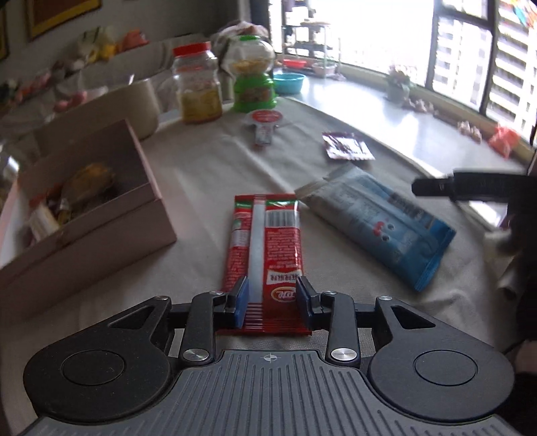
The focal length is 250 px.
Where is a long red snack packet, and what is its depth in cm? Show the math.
Location: (265, 250)
Opposite edges: (226, 268), (301, 262)
Size in pixels = √((301 - 226)² + (268 - 262)²) = 75 px
Physical size ≈ 5.6 cm
Distance = focal length × physical size / size in pixels = 250 × 5.6 / 75 = 18.7 cm
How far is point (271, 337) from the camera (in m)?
0.148
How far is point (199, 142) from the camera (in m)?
0.354
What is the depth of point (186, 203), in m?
0.254
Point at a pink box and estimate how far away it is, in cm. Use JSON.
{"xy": [131, 226], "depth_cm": 18.0}
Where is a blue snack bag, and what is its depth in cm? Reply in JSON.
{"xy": [403, 236], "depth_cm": 19.0}
